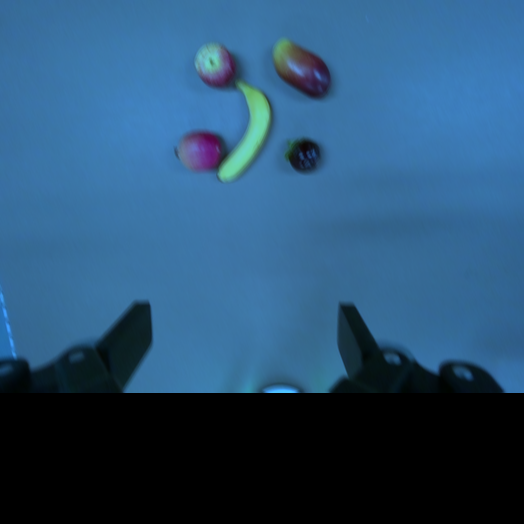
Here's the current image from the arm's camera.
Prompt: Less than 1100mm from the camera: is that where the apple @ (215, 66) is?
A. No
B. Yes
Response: B

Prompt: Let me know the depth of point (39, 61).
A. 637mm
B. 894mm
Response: A

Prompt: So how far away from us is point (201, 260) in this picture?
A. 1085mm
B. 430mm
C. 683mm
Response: C

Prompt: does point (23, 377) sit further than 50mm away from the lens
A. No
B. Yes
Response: B

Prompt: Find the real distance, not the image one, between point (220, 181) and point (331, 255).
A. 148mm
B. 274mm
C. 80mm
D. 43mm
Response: B

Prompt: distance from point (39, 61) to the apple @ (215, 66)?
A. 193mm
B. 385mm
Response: B

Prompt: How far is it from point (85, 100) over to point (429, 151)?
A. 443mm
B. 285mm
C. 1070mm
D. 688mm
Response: D

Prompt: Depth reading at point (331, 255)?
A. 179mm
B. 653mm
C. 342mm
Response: B

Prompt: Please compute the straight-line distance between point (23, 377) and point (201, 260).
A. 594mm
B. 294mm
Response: A

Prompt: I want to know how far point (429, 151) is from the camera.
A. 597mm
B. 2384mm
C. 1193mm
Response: A

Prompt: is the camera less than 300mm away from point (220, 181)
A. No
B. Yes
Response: A

